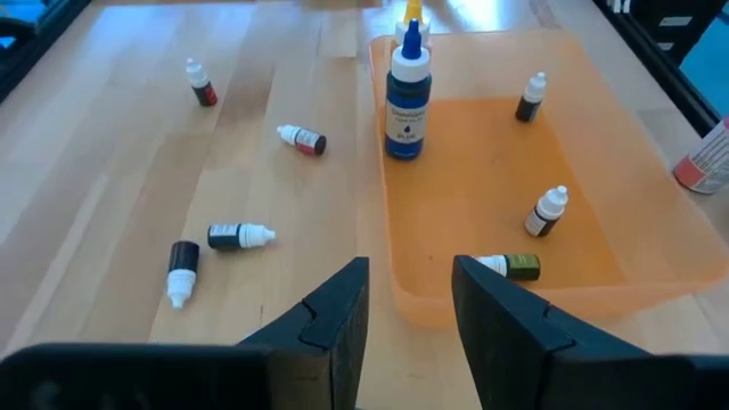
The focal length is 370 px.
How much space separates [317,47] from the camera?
1.468 ft

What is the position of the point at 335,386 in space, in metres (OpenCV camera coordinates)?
(-0.006, 0.032, 0.067)

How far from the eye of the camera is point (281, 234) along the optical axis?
0.290 meters

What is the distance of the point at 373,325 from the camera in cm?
24.6

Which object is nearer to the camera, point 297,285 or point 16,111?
point 297,285

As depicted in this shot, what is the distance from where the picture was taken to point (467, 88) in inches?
15.49

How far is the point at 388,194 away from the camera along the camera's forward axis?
311mm

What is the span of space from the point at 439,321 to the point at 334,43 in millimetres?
357

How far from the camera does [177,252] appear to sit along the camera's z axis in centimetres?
26.2

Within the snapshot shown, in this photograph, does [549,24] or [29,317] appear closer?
[29,317]

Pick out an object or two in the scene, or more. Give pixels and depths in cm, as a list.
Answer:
- tall blue bottle (407,96): 27.3 cm

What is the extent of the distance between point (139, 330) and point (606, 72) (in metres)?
0.511

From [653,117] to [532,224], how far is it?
213 millimetres

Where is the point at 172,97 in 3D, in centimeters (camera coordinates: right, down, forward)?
(-21.1, -12.1, 39.5)

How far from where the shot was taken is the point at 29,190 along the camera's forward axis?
31.8 centimetres

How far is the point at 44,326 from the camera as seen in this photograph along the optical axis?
0.809 feet

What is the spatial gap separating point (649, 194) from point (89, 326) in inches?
16.74

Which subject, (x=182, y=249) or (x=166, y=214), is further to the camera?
(x=166, y=214)
